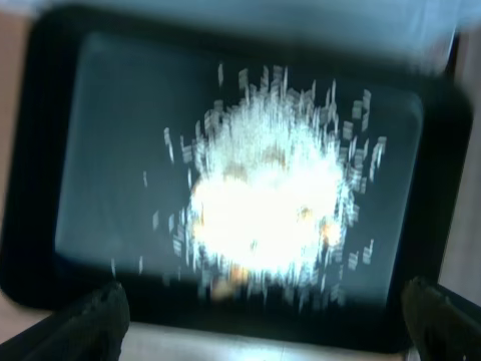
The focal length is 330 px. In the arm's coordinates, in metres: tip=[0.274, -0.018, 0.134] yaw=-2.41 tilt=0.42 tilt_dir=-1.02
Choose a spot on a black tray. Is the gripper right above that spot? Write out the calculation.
Black tray: at (121, 79)
Where the gripper would land: (246, 220)
Gap right in the image ≈ -0.087 m
Gap up in the image ≈ 0.097 m
Image right, in the arm's axes = (cos(yaw), sin(yaw)) = (cos(-2.41), sin(-2.41)) = (-0.744, -0.668)
Image up, in the arm's axes = (-sin(yaw), cos(yaw)) = (0.668, -0.744)
Move = gap right × image right + gap up × image up = -0.087 × (-0.744, -0.668) + 0.097 × (0.668, -0.744) = (0.130, -0.014) m
New position = tip + move = (0.274, -0.018) + (0.130, -0.014) = (0.404, -0.032) m
Distance to move = √(0.130² + (-0.014)²) = 0.131 m
Lined up (within 0.02 m)? 0.131 ≥ 0.02, so no
